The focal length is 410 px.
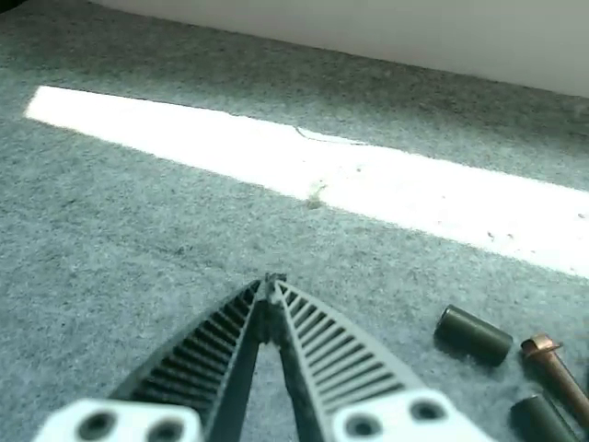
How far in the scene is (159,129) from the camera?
33.4 centimetres

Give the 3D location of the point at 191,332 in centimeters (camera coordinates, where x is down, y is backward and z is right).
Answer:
(2.7, -10.1, -2.5)

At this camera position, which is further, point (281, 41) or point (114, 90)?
point (281, 41)

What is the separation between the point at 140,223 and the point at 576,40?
1.313 feet

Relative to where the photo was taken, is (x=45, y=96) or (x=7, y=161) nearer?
(x=7, y=161)

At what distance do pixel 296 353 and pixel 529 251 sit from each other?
0.23 meters

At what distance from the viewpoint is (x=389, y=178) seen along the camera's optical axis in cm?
30.6

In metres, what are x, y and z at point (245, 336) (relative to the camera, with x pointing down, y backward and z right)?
(0.029, -0.105, -0.012)

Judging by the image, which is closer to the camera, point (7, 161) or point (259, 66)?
point (7, 161)

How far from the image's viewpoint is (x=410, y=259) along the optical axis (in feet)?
0.84

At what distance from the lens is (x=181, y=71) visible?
0.40 metres

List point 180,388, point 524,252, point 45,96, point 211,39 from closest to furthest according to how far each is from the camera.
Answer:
point 180,388 < point 524,252 < point 45,96 < point 211,39

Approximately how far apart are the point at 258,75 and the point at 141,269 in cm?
23.4

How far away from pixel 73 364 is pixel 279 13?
0.38m

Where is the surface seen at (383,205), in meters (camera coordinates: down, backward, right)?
(-0.011, -0.287, 0.061)

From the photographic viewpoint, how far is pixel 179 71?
0.40 metres

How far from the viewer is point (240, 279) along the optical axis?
241 millimetres

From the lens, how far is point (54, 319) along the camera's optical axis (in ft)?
0.72

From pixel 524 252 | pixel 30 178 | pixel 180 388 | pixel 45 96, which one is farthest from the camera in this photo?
pixel 45 96

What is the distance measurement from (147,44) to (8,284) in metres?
0.29

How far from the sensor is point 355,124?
0.35 meters

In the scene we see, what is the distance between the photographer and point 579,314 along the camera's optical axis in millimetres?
236

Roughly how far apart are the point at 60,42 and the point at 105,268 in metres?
0.30
